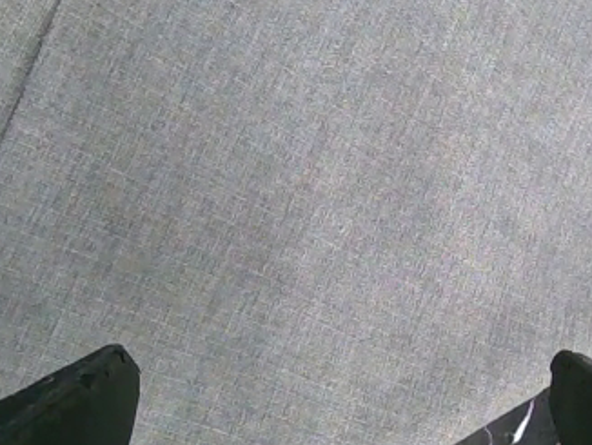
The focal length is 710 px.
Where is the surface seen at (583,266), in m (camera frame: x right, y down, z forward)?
(0.118, 0.018, 0.280)

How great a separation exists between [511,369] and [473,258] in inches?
1.92

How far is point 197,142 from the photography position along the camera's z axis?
21.5cm

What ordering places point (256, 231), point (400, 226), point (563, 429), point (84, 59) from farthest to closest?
point (400, 226) → point (256, 231) → point (84, 59) → point (563, 429)

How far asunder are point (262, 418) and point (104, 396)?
103 millimetres

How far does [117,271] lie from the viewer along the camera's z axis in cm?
20.9

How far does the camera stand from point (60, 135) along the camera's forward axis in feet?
0.659

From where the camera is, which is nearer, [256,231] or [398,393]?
[256,231]

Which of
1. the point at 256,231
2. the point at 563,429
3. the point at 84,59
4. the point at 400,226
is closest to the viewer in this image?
the point at 563,429

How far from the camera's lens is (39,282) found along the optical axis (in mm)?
201

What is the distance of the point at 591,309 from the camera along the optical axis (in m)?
0.282

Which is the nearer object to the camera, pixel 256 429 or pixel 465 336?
pixel 256 429

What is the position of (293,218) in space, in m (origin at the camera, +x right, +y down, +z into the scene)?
(0.000, -0.001, 0.229)

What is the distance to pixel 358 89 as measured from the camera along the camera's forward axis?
0.235m

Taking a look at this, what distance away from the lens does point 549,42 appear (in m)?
0.265

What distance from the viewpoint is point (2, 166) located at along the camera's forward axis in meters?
0.196

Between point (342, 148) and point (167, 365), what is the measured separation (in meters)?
0.088

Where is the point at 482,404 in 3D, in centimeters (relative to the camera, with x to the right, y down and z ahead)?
(7.2, 7.0, 26.3)

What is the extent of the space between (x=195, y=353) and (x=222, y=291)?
0.068ft

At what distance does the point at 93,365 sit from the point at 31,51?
3.94 inches

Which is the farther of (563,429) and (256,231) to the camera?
(256,231)

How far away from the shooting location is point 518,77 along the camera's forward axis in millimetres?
260

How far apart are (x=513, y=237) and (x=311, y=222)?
8.4 cm
